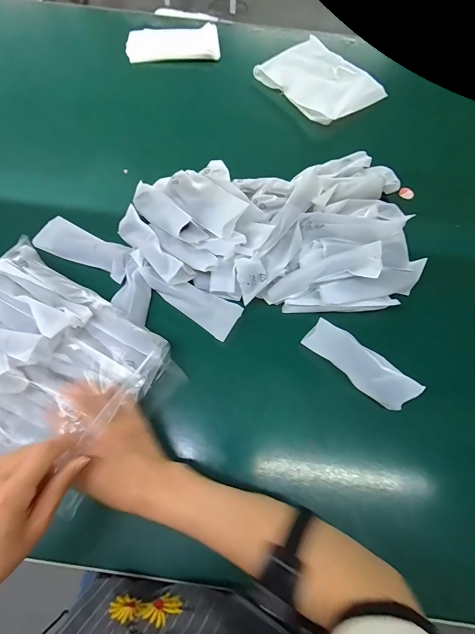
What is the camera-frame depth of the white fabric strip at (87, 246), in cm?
46.8
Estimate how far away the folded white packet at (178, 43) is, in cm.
65.1
